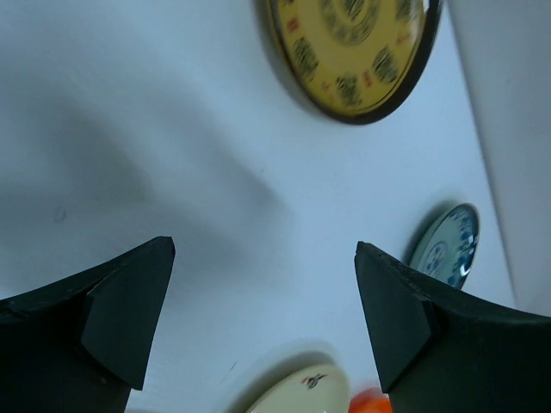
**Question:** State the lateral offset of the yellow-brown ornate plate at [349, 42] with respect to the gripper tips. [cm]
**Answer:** right by 4.9 cm

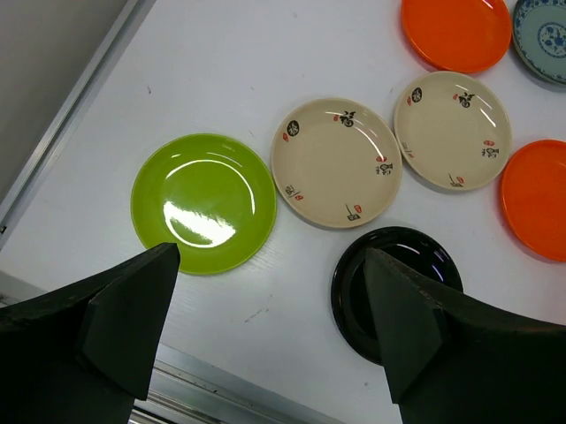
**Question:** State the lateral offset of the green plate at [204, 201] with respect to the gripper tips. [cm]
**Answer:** left by 8.0 cm

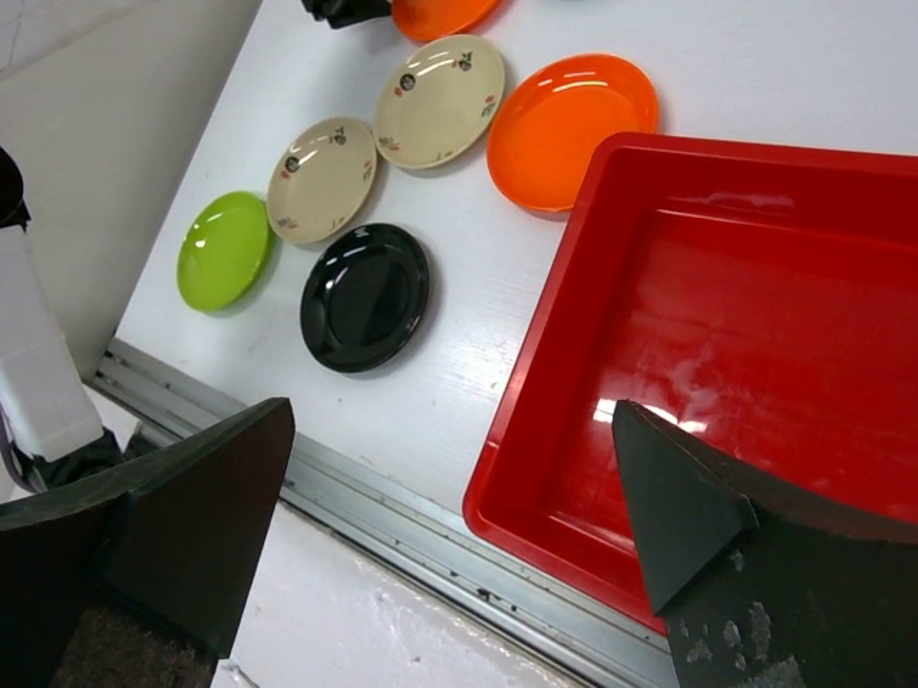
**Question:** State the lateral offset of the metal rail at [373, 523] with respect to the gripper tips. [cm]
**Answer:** left by 8.1 cm

